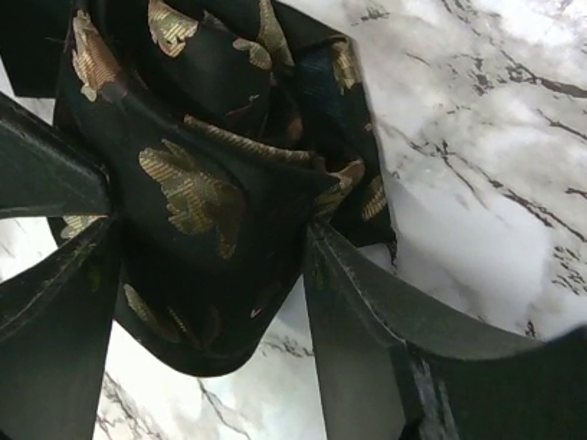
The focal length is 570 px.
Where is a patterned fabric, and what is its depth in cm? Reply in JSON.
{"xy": [217, 101], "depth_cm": 13.5}
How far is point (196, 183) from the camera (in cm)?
12.7
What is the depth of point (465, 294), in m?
0.144
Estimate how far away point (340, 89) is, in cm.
15.5
